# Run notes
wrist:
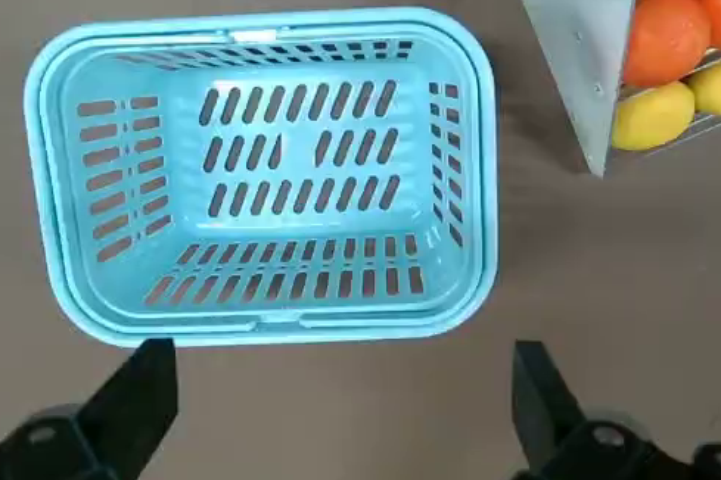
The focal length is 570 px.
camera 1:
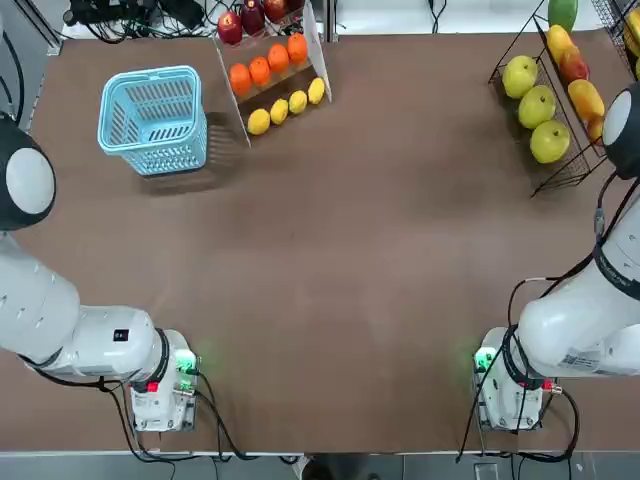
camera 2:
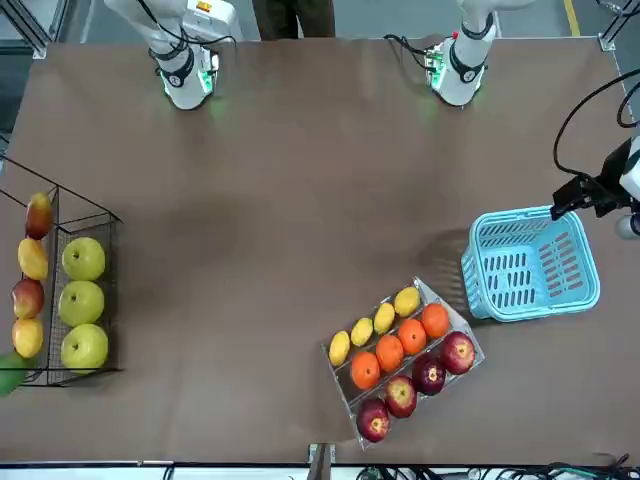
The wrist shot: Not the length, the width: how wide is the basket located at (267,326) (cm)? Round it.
approximately 32 cm

